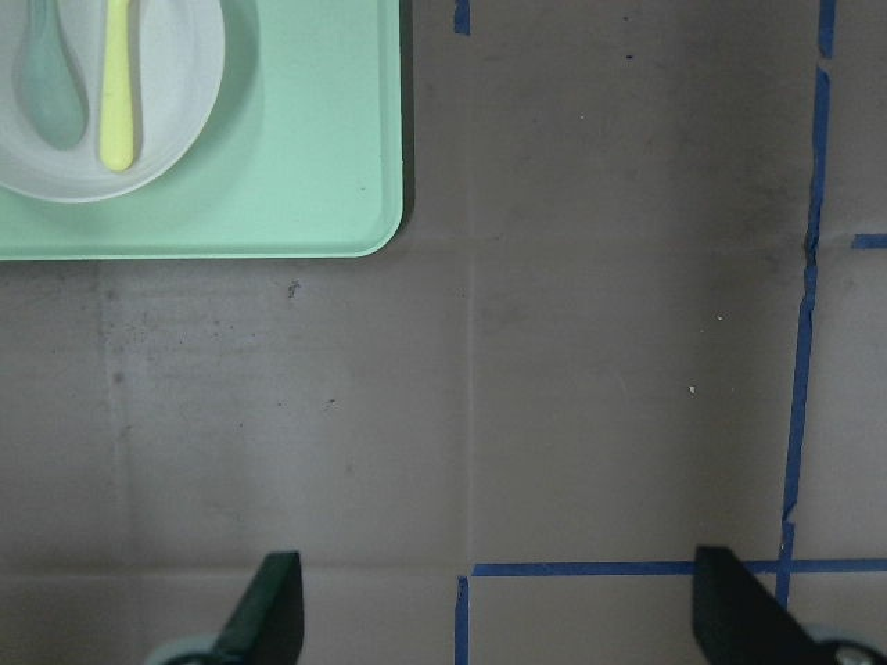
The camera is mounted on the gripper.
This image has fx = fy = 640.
Question: Is the statement 'the spoon located at <53, 103> is to the right of the gripper, as the camera sees it' false or true?
Answer: False.

Question: Would shoving the plate located at <176, 38> leftward bring it closer to the middle of the picture?
Answer: No.

